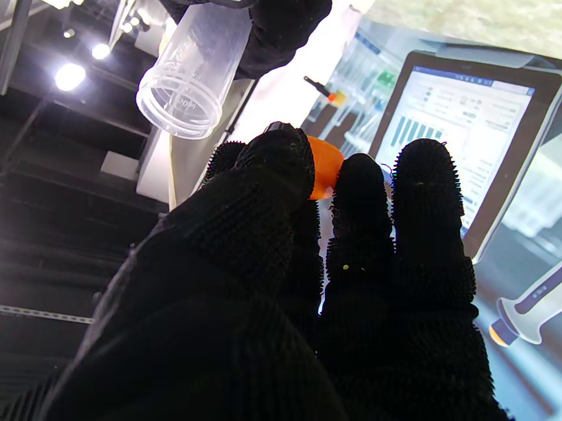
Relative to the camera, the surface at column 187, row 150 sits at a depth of 1.78 m.
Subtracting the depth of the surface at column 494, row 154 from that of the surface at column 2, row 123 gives 3.41 m.
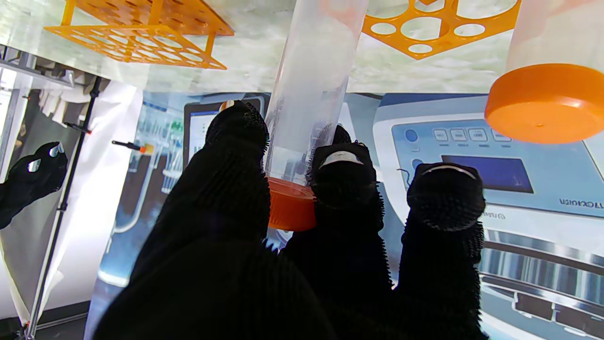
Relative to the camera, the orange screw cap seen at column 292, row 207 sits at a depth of 0.10 m.
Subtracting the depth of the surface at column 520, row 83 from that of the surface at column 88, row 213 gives 1.17 m.
